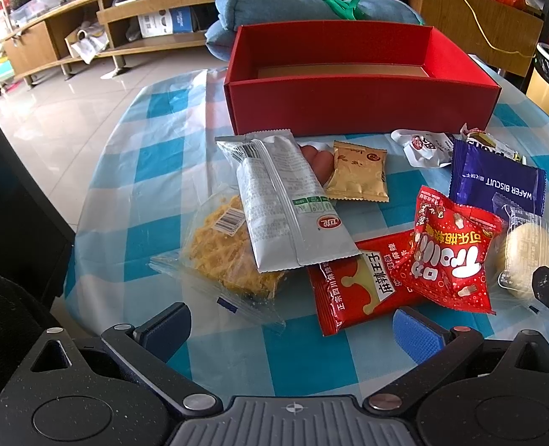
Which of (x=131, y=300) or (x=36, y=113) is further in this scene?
(x=36, y=113)

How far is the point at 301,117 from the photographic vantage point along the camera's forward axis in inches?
11.36

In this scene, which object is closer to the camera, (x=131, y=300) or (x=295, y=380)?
(x=295, y=380)

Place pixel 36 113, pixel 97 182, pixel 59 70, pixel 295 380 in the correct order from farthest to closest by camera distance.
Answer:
pixel 59 70 → pixel 36 113 → pixel 97 182 → pixel 295 380

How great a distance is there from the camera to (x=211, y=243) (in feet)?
0.69

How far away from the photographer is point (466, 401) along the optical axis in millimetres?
51

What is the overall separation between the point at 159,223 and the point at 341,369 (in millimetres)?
190

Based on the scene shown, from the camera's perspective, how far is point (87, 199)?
0.938 ft

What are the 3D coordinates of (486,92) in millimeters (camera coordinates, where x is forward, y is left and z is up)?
(250, -215, 138)

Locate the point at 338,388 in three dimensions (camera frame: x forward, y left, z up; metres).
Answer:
(0.178, -0.040, -0.106)

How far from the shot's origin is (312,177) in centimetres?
23.7

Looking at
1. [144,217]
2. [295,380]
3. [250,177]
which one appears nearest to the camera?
[295,380]

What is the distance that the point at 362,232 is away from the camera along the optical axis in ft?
0.79

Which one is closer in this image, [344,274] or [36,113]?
[344,274]

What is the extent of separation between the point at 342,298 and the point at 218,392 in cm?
10.4

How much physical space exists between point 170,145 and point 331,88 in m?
0.18

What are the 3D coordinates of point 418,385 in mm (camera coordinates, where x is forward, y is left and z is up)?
(61, -33, -38)

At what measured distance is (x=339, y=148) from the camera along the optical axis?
27.6cm

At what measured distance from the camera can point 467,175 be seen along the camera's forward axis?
241 mm

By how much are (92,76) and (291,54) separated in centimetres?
118.9

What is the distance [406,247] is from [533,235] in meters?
0.11

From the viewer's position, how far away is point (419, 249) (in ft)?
0.64

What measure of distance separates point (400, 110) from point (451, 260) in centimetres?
16.1
